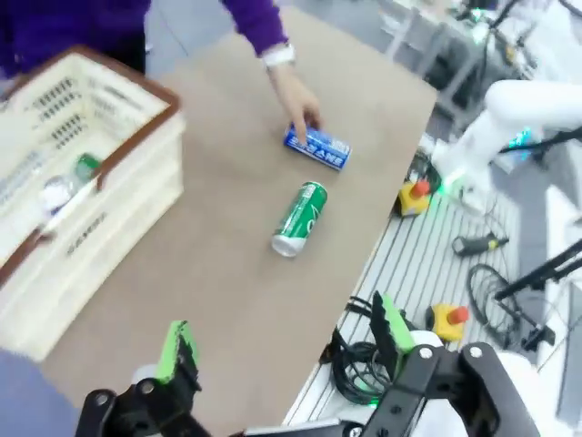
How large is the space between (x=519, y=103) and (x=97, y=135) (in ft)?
3.082

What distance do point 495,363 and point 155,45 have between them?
226.9cm

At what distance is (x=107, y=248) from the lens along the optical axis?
391 mm

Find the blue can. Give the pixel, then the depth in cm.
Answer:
(317,148), 63.8 cm

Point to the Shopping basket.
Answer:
[137, 174]

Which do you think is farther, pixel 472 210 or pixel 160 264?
pixel 472 210

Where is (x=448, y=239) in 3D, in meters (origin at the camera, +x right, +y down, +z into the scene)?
(0.423, 0.016, 0.860)

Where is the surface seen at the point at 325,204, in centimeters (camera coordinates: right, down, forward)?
(5.0, -5.7, 61.6)

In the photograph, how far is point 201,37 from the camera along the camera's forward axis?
74.10 inches

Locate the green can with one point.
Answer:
[300, 219]

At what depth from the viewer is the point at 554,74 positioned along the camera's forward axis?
1.694 metres

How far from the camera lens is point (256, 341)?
46.5 cm

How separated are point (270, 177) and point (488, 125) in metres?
0.608

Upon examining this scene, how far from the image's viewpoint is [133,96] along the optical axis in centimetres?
41.3

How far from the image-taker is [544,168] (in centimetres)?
260.8

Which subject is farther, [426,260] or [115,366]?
[426,260]

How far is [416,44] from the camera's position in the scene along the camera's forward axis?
7.646 ft

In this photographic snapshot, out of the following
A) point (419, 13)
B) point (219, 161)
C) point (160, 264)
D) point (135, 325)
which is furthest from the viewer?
point (419, 13)

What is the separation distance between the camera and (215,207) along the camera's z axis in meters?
0.551

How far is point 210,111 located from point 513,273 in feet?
3.147
